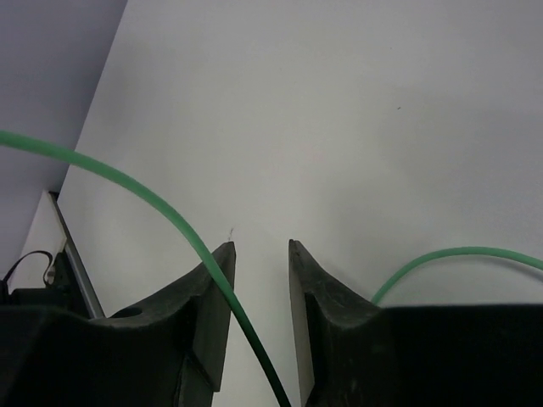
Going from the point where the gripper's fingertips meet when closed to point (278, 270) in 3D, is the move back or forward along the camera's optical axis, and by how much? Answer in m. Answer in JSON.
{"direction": "forward", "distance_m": 0.073}

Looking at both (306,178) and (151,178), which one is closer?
(306,178)

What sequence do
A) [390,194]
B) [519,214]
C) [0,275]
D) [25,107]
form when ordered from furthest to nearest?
[0,275]
[25,107]
[390,194]
[519,214]

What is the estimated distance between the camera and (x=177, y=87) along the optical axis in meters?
0.36

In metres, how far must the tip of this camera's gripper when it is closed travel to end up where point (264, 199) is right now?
0.10

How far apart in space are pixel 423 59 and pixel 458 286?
11.9 centimetres

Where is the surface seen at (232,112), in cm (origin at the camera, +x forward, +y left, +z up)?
(28.5, 3.4, 8.0)

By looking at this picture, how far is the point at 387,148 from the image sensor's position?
0.19 m

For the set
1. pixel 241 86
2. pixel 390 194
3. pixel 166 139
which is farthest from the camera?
pixel 166 139

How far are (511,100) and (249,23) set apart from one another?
222mm

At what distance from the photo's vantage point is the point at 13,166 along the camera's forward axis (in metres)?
0.58

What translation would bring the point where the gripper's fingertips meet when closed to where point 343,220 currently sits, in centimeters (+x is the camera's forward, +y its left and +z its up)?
(4.7, -4.6, 1.1)

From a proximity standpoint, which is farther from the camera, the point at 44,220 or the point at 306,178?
the point at 44,220

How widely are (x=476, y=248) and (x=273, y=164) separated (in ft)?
0.46

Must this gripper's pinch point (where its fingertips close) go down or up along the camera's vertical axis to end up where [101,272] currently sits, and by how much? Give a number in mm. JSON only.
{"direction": "down", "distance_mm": 62}

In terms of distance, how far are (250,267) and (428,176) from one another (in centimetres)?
13.2

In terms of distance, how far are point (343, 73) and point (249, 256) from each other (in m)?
0.14

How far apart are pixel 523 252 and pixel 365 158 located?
8.9cm

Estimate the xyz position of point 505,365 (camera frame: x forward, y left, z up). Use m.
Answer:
(0.030, -0.021, -0.014)

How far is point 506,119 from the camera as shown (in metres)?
0.15

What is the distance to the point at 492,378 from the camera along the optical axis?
29 mm

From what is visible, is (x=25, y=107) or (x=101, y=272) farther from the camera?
(x=25, y=107)

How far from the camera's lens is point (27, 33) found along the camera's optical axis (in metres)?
0.51

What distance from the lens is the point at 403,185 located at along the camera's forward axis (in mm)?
176

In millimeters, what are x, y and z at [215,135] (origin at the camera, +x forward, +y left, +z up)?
(297, 51, 63)

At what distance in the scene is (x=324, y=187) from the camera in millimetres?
209

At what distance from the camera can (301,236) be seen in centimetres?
21.5
